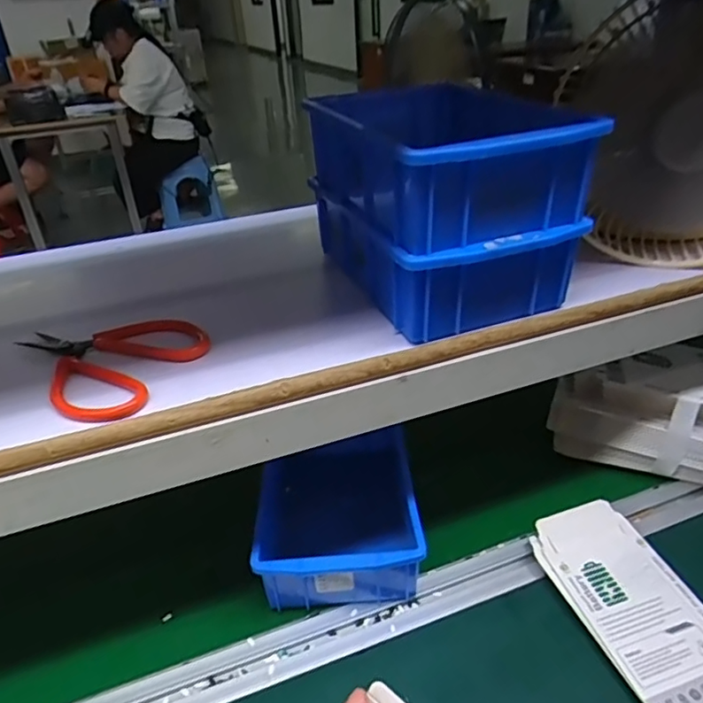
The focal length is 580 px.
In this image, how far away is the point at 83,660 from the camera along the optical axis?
1.860ft

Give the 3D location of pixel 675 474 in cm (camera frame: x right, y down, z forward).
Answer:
(31.1, 11.8, 55.4)

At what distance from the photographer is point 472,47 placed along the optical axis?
988 millimetres

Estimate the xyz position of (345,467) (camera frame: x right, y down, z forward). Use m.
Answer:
(-0.006, 0.121, 0.607)

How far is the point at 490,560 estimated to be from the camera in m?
0.502

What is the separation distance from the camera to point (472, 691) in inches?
15.68

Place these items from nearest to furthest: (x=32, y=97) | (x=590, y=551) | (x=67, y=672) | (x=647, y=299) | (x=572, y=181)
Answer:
(x=572, y=181) < (x=647, y=299) < (x=590, y=551) < (x=67, y=672) < (x=32, y=97)

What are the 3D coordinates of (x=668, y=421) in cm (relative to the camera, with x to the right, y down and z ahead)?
(30.0, 6.6, 54.5)

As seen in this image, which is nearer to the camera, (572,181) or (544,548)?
(572,181)

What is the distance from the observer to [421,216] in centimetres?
32.3

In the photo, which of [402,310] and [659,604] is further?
[659,604]

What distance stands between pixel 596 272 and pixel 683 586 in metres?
0.257

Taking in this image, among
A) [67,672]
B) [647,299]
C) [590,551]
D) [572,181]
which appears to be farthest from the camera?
[67,672]

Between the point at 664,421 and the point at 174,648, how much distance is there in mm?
536

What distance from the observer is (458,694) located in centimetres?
39.5

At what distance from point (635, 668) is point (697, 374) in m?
0.287

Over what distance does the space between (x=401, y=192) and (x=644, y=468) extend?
1.330 ft

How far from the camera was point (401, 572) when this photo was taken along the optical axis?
1.544 ft

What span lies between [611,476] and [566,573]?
0.155 meters

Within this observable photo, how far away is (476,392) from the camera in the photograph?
1.991ft

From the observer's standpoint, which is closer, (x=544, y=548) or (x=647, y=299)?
(x=647, y=299)

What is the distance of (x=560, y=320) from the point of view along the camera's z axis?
403mm

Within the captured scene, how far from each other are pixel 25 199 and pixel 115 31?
0.787 meters
